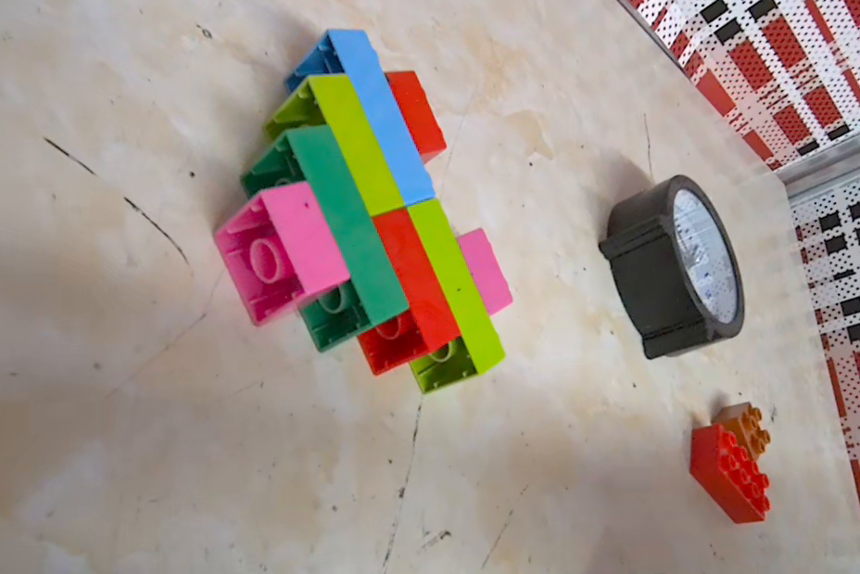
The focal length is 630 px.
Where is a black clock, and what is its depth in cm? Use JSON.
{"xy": [676, 268], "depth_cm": 37.0}
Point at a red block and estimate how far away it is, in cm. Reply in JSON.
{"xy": [729, 476], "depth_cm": 39.2}
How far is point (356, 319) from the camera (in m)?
0.21
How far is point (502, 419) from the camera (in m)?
0.28
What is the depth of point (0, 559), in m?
0.14
